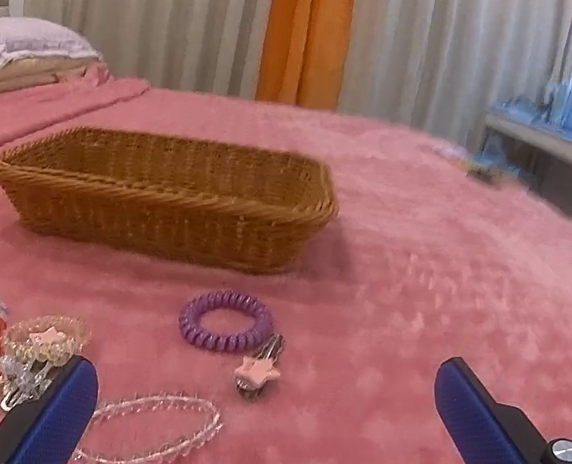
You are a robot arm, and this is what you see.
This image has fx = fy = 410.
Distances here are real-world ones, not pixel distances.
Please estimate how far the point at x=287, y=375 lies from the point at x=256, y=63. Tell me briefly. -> Somewhere around 199.8 cm.
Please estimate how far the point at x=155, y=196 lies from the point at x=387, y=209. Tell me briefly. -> Somewhere around 33.0 cm.
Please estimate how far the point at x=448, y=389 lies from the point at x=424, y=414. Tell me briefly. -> Somewhere around 11.5 cm.
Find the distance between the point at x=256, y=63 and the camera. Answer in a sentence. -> Its depth is about 197.6 cm.
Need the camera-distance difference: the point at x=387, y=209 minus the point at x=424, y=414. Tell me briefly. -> Roughly 31.6 cm farther from the camera.
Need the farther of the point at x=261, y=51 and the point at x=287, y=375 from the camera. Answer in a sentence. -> The point at x=261, y=51 is the farther one.
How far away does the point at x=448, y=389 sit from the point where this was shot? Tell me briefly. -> Somewhere near 10.1 cm.
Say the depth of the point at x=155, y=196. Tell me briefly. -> Roughly 26.5 cm from the viewpoint.
